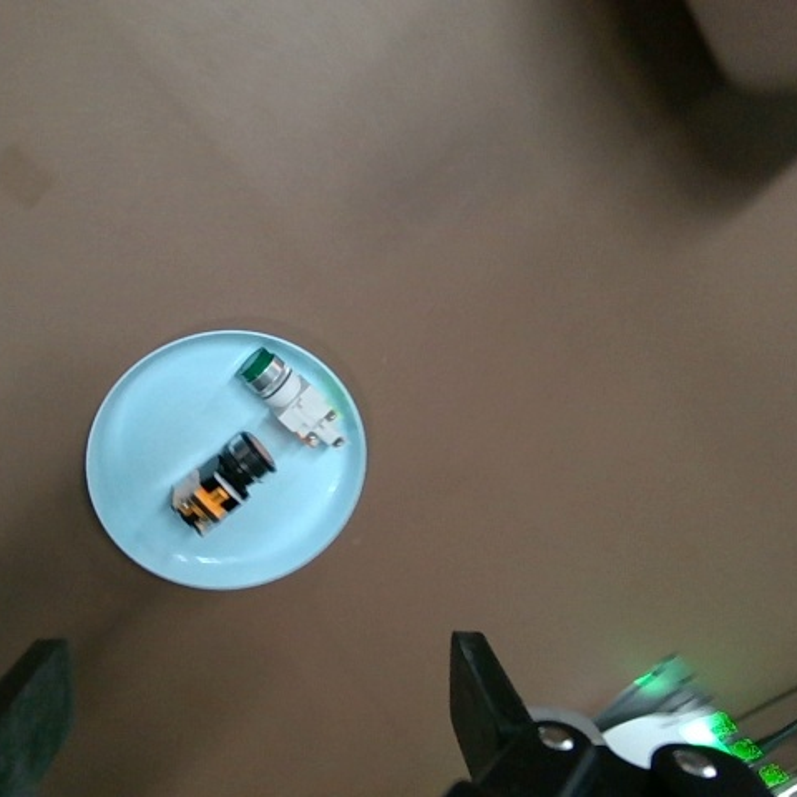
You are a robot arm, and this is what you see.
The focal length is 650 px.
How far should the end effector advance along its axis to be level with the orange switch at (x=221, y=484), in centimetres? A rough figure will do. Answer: around 25 centimetres
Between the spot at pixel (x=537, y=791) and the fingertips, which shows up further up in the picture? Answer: the fingertips
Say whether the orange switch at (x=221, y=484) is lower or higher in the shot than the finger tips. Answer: higher
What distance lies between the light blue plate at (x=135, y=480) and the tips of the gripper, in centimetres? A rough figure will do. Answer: around 29 centimetres
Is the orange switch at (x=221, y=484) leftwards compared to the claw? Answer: yep
